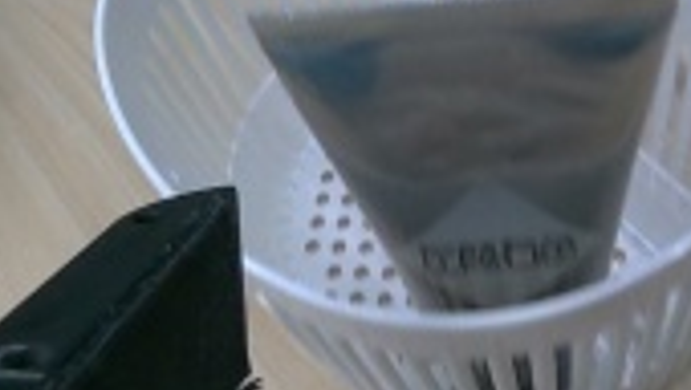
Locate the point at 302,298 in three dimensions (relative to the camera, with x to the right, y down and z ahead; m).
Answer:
(-0.007, 0.018, 0.156)

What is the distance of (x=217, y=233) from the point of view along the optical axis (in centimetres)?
9.3

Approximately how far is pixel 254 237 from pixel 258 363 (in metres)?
0.037

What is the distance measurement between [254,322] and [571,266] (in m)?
0.128

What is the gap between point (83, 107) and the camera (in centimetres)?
33.3

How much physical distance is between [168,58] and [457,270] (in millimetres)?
104

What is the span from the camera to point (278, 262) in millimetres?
274

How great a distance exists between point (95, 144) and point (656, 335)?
21.3 centimetres

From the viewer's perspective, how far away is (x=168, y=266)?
0.272 ft

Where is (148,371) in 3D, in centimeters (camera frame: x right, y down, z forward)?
(-1.6, 1.5, 7.9)

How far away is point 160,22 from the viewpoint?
22.7 centimetres

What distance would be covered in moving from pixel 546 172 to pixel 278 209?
149 millimetres

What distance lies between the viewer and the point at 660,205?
0.235m

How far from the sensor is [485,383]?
0.610ft

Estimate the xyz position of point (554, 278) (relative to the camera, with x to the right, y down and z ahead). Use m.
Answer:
(0.041, 0.016, 0.168)

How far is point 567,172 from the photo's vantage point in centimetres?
14.3

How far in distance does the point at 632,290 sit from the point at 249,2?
152mm

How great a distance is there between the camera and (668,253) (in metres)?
0.144
